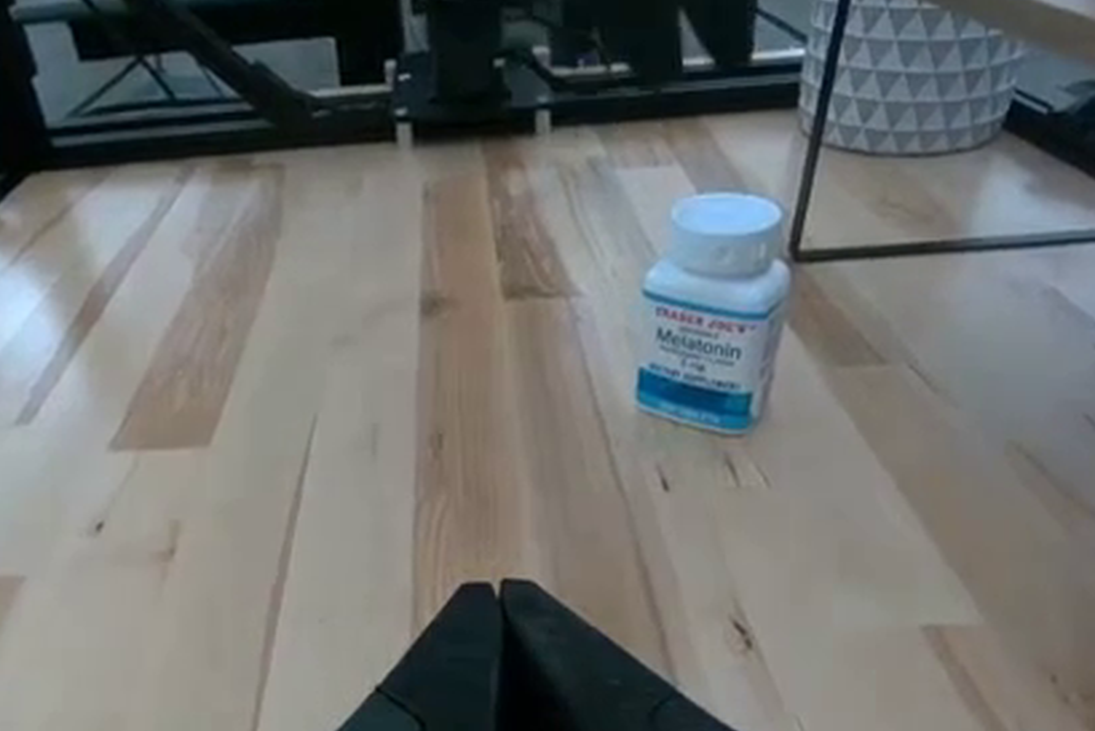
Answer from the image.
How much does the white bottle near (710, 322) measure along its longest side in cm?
I make the white bottle near (710, 322) about 8.8 cm.

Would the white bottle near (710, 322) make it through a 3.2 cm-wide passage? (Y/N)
N

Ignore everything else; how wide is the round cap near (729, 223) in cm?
Around 3.6 cm across.

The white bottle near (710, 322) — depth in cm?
It's 32.0 cm away.

